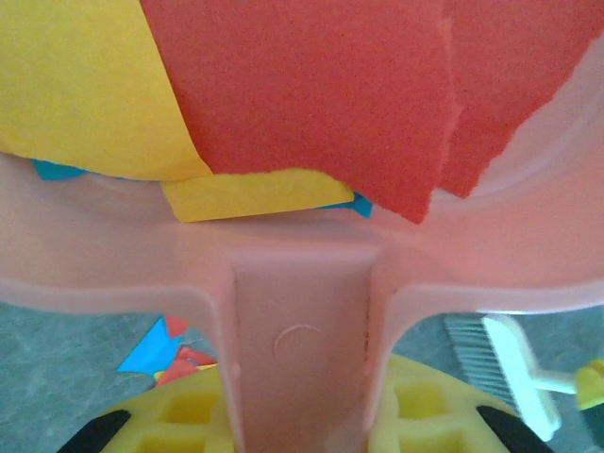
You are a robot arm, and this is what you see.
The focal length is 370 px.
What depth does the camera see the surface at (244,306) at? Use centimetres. about 6.1 cm
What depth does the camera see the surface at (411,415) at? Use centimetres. about 7.3 cm
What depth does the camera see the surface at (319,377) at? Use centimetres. about 6.5 cm
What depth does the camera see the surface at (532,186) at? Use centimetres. about 7.1 cm
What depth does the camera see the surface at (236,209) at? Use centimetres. about 6.8 cm
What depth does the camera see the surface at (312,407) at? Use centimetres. about 6.7 cm
